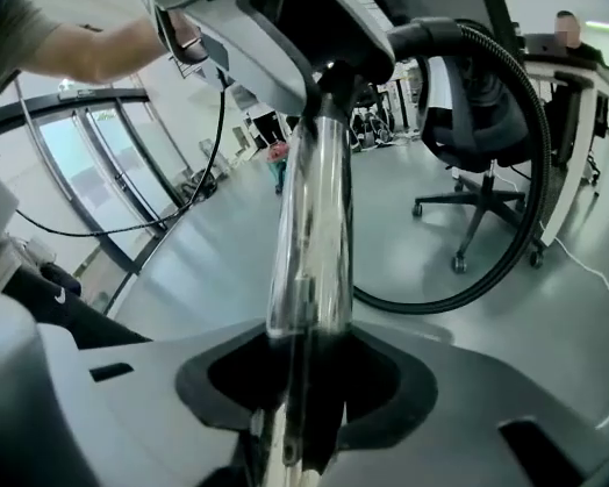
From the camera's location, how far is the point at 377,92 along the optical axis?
187.9 cm

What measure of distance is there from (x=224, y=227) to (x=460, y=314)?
190.6cm

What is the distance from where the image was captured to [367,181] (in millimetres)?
1341

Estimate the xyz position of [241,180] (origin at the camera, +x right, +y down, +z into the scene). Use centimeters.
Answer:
(-121.4, -119.0, 313.1)

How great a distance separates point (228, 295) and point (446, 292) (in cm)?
107.2

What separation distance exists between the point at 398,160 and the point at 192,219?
9.542ft

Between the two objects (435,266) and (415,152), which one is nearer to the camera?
(435,266)

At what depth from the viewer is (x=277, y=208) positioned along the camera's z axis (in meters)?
1.579

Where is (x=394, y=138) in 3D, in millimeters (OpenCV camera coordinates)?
(1153, -1330, 1880)

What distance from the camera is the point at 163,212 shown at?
100.01 inches

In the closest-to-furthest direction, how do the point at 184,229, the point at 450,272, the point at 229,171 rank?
the point at 450,272 < the point at 184,229 < the point at 229,171

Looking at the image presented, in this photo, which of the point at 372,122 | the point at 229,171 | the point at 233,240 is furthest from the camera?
the point at 229,171

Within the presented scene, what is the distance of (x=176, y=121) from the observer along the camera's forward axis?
2.818 m

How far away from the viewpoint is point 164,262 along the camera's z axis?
67.79 inches

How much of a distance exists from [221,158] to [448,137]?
4.940 m

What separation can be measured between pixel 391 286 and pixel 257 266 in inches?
29.97

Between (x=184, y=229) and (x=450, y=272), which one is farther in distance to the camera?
(x=184, y=229)

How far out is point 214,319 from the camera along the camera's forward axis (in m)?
0.870

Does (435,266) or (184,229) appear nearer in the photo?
(435,266)

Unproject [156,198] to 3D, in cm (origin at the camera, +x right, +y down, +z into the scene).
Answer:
(-253.8, -74.5, 243.2)

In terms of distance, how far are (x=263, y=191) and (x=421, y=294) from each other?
1.994 m

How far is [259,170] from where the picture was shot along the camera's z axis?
3181 millimetres

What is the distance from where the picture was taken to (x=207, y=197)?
10.370ft
